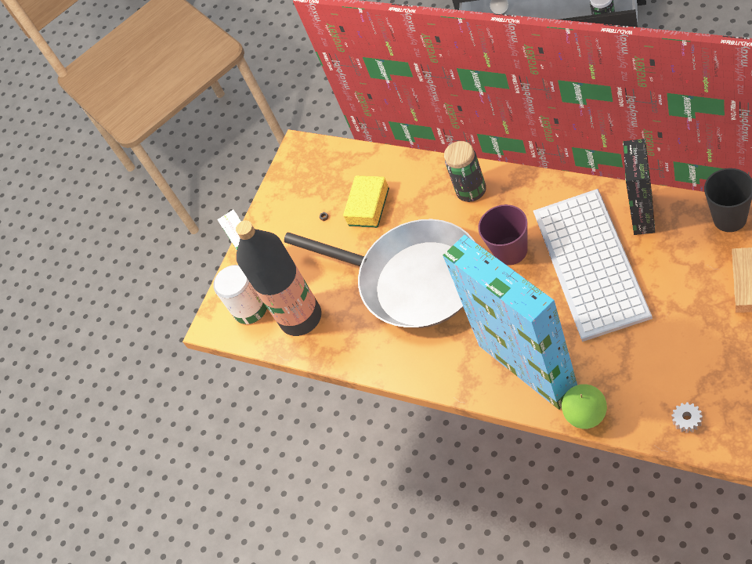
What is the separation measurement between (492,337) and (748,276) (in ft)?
1.514

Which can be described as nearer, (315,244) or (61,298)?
(315,244)

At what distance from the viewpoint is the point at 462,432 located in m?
3.004

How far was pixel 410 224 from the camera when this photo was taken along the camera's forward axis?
2292 millimetres

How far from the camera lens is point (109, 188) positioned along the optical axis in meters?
3.783

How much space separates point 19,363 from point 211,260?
25.38 inches

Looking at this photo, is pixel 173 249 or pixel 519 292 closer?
pixel 519 292

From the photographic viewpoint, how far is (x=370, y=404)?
3.116 m

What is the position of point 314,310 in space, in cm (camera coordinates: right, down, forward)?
(-11.7, 5.5, 225.3)

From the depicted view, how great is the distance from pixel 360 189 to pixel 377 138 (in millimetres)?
503

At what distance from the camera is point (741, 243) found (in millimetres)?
2127

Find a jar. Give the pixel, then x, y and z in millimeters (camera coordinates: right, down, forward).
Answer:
(464,171), at (169, -210, 2247)

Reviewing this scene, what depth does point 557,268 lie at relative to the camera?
2.185 meters

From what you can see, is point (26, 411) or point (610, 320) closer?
point (610, 320)

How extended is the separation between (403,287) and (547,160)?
1.954 ft

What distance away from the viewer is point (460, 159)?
223.5 centimetres

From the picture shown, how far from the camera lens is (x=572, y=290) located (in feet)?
7.050

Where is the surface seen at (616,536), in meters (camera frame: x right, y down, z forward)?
(0.561, 0.594, 2.759)

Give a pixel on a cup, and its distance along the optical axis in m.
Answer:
[728, 194], 2.149 m
